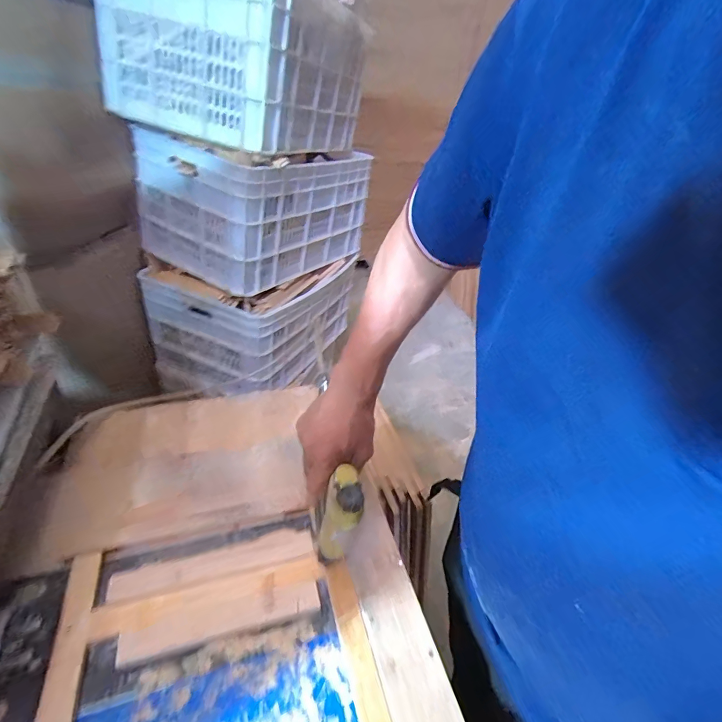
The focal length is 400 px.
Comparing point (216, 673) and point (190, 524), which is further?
point (190, 524)

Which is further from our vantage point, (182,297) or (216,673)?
(182,297)

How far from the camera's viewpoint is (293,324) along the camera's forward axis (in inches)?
44.32

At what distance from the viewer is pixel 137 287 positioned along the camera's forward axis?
1.091m

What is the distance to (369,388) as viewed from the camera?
1.483ft

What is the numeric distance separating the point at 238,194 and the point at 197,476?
23.23 inches

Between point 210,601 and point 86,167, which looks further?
point 86,167

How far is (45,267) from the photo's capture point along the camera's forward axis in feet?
2.940

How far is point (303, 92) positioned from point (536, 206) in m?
0.872

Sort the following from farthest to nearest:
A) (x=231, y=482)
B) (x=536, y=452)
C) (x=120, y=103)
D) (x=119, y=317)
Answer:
(x=119, y=317) > (x=120, y=103) > (x=231, y=482) > (x=536, y=452)

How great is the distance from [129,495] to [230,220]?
0.611 metres

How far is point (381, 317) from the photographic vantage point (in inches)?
17.91

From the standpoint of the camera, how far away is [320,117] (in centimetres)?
100.5

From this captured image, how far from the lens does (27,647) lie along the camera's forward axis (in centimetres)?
39.2

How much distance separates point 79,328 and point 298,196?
658 mm

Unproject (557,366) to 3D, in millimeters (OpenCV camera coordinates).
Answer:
(106, 3, 217)

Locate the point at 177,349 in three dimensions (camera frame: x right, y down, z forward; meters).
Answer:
(-0.533, -0.033, 1.163)

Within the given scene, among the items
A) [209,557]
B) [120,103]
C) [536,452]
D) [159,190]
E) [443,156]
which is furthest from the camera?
[159,190]

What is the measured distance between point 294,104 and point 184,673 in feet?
3.231

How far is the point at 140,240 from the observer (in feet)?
3.382

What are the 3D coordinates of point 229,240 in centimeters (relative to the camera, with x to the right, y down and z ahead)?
(-30.8, -28.1, 94.1)

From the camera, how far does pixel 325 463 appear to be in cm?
43.7

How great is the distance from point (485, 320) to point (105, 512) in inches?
20.56
